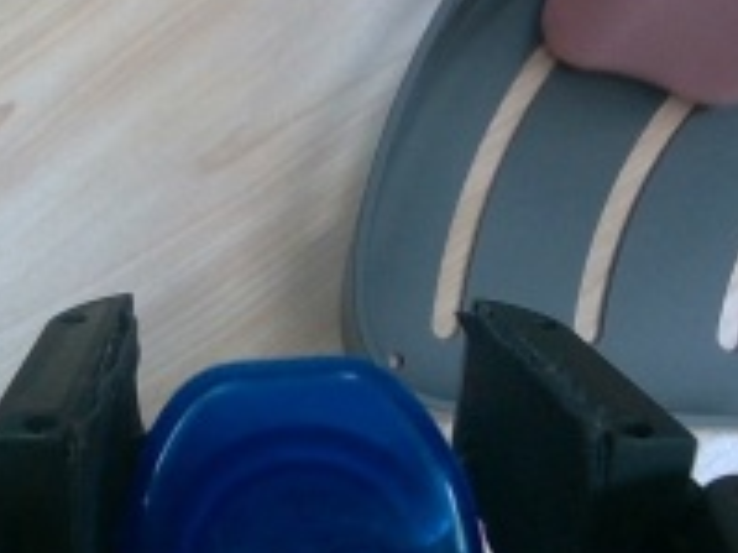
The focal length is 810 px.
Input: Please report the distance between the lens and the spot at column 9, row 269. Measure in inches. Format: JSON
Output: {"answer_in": 9.1}
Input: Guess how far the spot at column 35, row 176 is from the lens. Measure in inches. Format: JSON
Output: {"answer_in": 9.3}
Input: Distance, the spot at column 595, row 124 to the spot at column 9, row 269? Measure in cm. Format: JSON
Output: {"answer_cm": 18.1}
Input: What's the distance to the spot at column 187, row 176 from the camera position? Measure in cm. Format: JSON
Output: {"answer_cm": 24.2}
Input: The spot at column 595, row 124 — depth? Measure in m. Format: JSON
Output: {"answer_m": 0.259}
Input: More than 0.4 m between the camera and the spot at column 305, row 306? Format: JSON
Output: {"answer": false}
